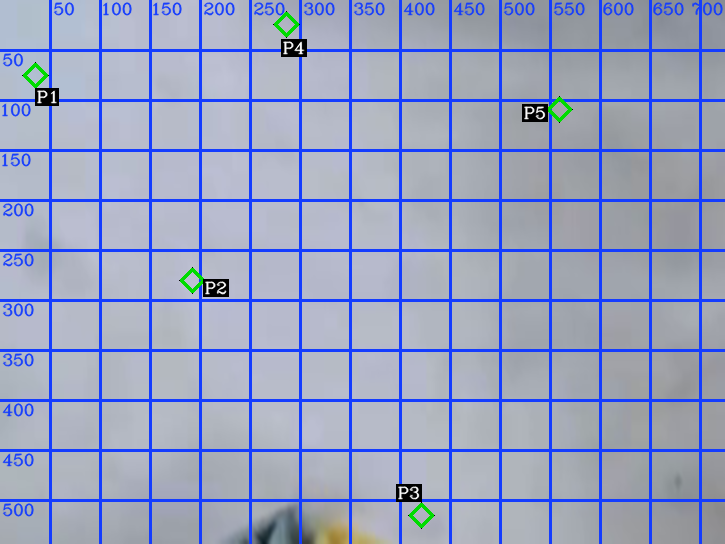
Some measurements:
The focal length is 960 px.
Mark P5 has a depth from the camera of 7 in.
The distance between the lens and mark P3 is 6 in.
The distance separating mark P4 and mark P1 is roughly 2 in.
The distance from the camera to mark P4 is 8 in.
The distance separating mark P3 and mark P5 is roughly 3 in.
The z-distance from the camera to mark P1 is 8 in.
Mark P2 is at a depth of 7 in.
